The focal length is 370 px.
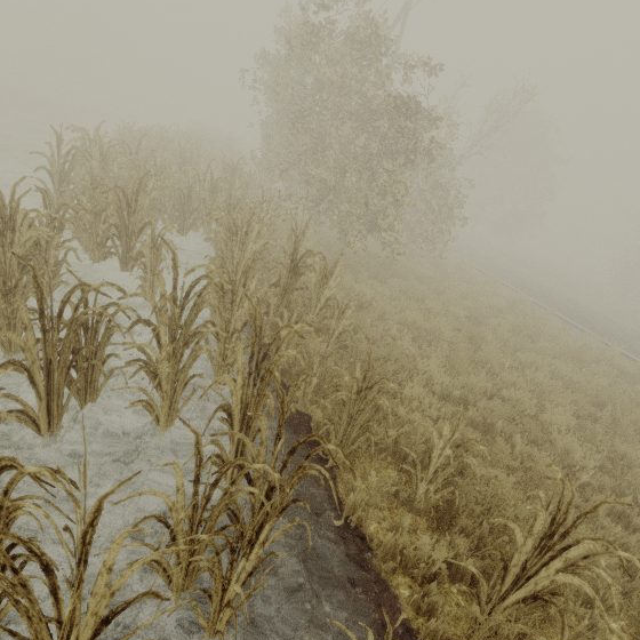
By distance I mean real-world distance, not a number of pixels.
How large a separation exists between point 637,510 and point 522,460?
4.64 ft

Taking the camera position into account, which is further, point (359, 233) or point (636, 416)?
point (359, 233)

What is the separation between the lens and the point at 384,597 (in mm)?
3107

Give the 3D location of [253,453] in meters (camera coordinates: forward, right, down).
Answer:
(2.63, -0.47, 0.93)

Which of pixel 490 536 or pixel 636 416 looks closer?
pixel 490 536

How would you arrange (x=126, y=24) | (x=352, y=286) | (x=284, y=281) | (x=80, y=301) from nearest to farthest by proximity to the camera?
(x=80, y=301) → (x=284, y=281) → (x=352, y=286) → (x=126, y=24)

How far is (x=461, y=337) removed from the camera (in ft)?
27.7

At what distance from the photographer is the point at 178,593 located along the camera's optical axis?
2565 mm

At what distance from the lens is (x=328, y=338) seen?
5887 mm

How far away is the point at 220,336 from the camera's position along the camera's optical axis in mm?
4440

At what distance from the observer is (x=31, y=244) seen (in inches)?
177

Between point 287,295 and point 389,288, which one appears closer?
point 287,295

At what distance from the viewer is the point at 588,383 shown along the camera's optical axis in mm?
8528

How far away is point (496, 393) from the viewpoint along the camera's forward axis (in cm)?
667

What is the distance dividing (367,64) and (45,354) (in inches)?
458

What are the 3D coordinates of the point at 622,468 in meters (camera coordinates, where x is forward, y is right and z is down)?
(5.95, 4.94, 2.41)

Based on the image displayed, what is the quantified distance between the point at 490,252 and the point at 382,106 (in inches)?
1145

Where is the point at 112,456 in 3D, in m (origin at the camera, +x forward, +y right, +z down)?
(3.61, -1.98, 1.30)

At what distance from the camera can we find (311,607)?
2.92 metres

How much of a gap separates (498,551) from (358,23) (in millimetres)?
11185

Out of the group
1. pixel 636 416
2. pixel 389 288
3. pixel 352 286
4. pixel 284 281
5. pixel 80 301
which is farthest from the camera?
pixel 389 288
